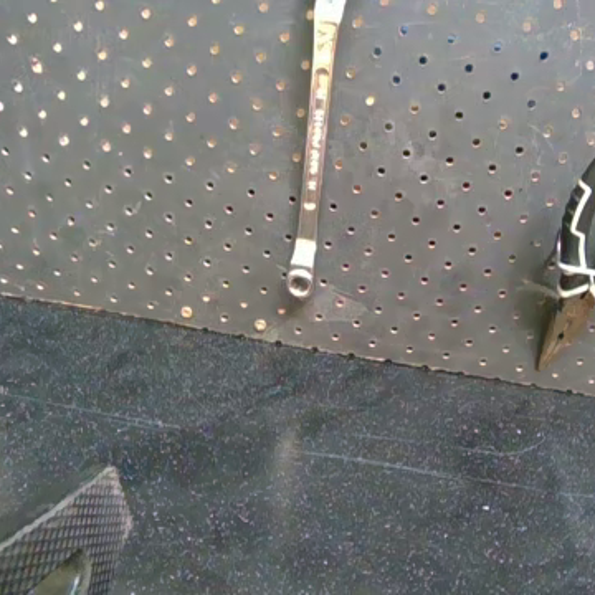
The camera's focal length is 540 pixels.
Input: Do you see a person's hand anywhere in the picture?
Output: No, there isn't one.
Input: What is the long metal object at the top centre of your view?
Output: A wrench.
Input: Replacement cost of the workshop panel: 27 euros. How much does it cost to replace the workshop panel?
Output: 27 euros
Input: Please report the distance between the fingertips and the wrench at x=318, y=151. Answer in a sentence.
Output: The gap from the gripper tips to the wrench at x=318, y=151 is around 24.9cm.
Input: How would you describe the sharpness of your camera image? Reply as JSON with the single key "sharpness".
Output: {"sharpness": "somewhat soft"}
